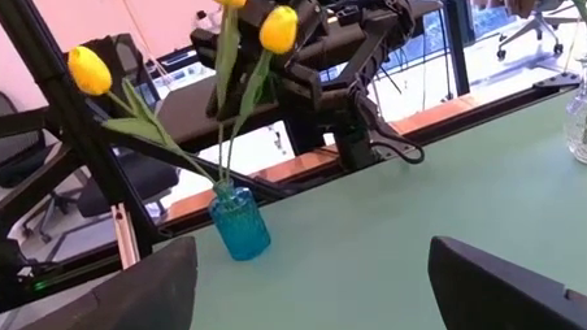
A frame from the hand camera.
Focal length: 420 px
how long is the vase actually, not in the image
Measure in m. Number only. 0.107
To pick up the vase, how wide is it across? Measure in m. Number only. 0.061
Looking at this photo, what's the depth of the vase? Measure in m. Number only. 0.562
